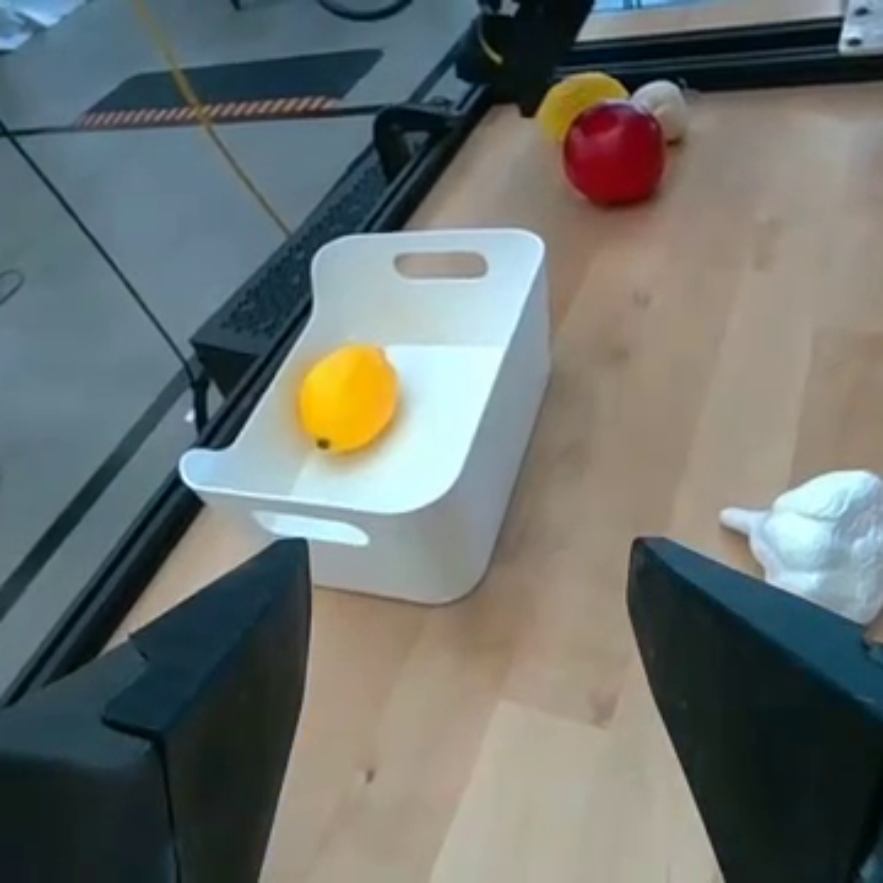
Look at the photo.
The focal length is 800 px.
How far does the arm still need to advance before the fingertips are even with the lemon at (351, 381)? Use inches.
~12.7 inches.
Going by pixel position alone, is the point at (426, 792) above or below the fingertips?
Below.
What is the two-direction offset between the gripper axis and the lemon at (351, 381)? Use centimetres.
Left by 3.7 centimetres and down by 5.7 centimetres.
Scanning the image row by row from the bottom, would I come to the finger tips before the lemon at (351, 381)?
Yes.
